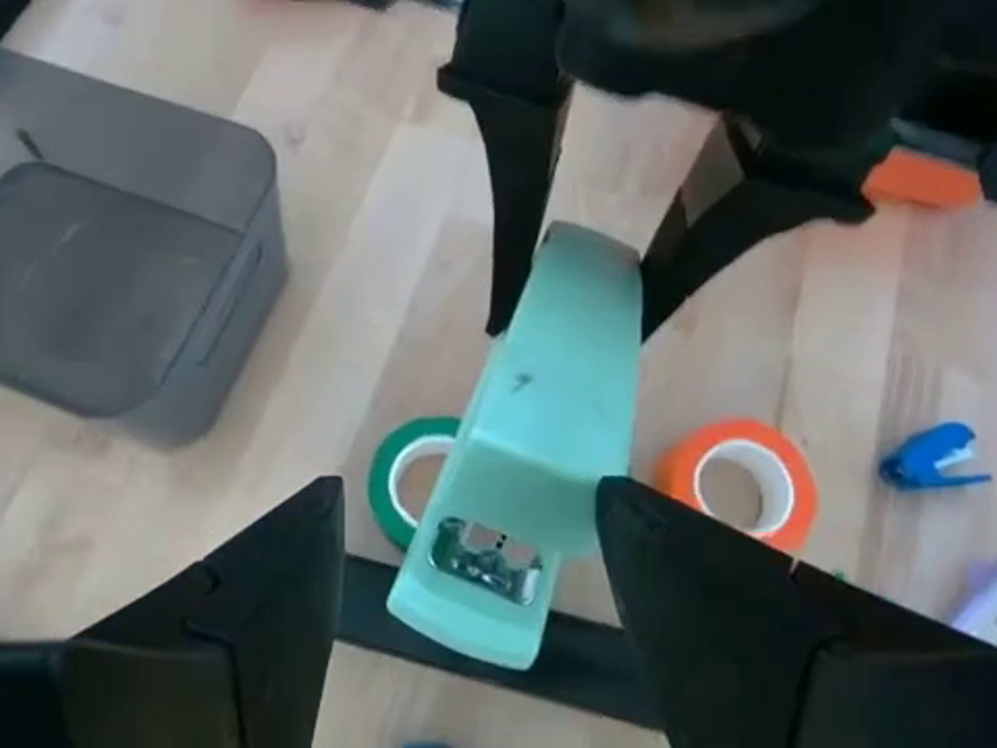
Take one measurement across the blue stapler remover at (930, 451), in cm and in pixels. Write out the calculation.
Real span ≈ 2.6 cm
Edges: (927, 430), (936, 487)
Span in pixels = √((936 - 927)² + (487 - 430)²) = 58 px
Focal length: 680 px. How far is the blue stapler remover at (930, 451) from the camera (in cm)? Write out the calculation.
Distance from the camera = focal length × real span / span in pixels = 680 × 2.6 / 58 = 30.5 cm
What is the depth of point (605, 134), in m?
0.378
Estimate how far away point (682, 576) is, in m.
0.080
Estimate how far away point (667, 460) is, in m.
0.307
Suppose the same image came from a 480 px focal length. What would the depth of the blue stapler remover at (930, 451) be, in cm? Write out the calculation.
Distance from the camera = focal length × real span / span in pixels = 480 × 2.6 / 58 = 21.5 cm
